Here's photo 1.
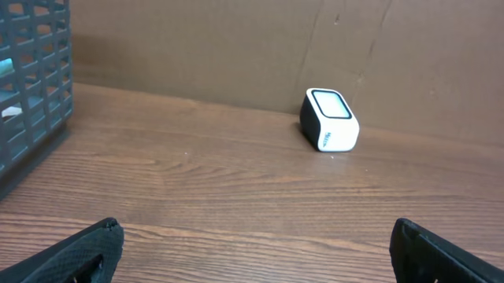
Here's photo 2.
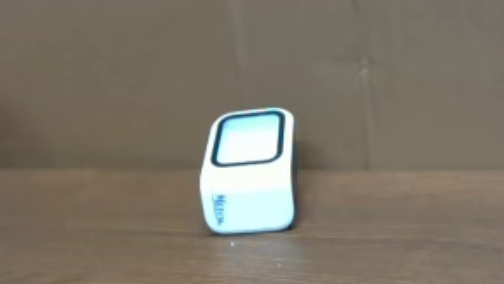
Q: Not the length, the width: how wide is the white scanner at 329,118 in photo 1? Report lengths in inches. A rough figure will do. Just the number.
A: 5
